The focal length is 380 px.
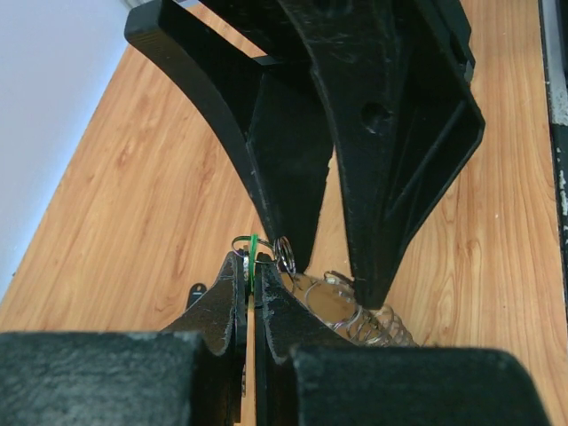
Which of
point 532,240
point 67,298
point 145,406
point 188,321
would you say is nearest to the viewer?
point 145,406

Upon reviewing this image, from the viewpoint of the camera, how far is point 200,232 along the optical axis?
1.493 ft

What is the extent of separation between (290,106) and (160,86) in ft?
1.908

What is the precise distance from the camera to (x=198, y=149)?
53.0 cm

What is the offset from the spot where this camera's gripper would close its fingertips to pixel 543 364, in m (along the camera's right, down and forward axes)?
(0.187, 0.083, 0.120)

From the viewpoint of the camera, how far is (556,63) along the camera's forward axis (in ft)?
1.208

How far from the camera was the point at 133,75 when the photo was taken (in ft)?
2.371

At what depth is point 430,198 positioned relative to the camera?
14.8cm

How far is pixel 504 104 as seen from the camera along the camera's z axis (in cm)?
37.1

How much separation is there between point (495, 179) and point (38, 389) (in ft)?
1.221

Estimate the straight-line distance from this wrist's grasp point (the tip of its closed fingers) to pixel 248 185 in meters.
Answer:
0.030

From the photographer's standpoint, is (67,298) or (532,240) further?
(67,298)

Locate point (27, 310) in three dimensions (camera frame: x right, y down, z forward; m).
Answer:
(-0.375, 0.142, 0.527)

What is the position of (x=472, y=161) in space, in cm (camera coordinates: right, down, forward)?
(16.8, -4.6, 35.6)

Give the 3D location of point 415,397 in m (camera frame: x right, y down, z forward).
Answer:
(0.010, 0.015, 0.031)

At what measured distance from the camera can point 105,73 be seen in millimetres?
772

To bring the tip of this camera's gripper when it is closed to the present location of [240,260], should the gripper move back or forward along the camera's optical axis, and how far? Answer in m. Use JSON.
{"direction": "back", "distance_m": 0.018}

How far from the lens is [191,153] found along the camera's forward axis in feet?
1.750

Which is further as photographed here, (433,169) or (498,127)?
(498,127)

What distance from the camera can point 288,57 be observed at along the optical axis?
13.5cm

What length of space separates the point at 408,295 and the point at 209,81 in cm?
26.3

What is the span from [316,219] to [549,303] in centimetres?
21.4

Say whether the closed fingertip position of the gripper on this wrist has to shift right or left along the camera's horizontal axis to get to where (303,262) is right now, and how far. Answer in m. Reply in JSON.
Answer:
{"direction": "right", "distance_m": 0.021}

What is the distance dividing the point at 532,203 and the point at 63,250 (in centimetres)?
58.9

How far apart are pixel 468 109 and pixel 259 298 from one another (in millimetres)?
92

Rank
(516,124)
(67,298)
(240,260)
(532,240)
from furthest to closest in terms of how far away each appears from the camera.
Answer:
1. (67,298)
2. (516,124)
3. (532,240)
4. (240,260)

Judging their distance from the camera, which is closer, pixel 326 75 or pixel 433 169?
pixel 326 75
